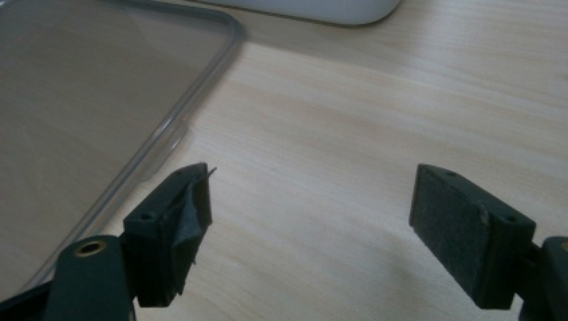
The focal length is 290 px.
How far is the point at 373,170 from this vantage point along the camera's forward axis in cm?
14.7

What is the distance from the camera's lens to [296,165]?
6.20 inches

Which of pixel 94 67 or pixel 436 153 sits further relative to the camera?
pixel 94 67

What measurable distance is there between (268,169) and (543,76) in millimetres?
154

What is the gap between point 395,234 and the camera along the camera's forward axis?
0.429 ft

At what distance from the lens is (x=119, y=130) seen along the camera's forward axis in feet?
0.651

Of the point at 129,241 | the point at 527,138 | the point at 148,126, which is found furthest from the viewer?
the point at 148,126

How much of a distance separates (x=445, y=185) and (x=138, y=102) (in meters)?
0.202

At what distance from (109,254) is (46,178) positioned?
6.99 inches

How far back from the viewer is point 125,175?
7.06 inches

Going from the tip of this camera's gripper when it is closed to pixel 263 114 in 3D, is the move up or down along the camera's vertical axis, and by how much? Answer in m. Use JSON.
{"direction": "up", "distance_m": 0.037}

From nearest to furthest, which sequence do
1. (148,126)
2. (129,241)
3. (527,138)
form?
(129,241) < (527,138) < (148,126)

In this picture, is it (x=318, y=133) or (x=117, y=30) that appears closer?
(x=318, y=133)

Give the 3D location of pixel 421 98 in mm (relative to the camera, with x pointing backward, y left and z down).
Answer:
(-162, -77, -35)

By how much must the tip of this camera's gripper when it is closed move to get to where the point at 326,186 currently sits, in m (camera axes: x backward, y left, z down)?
(-0.036, -0.013, 0.005)

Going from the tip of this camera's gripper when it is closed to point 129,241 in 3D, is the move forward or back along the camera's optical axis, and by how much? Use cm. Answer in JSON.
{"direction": "back", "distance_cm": 4.7}

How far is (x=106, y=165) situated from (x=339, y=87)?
156 mm

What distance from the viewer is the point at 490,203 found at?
0.069m

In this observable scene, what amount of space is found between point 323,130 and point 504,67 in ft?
0.349

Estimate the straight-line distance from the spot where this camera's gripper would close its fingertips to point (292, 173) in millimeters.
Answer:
44

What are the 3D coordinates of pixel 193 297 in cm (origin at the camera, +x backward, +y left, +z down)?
(-13.8, 4.3, 6.5)

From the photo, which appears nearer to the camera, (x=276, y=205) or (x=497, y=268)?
(x=497, y=268)

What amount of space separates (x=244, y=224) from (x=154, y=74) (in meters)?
0.142

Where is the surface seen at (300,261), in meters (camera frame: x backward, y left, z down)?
(-0.133, -0.008, 0.046)

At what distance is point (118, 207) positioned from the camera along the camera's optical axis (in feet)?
0.556

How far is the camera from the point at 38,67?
9.96 inches

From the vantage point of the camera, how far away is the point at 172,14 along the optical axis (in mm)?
252
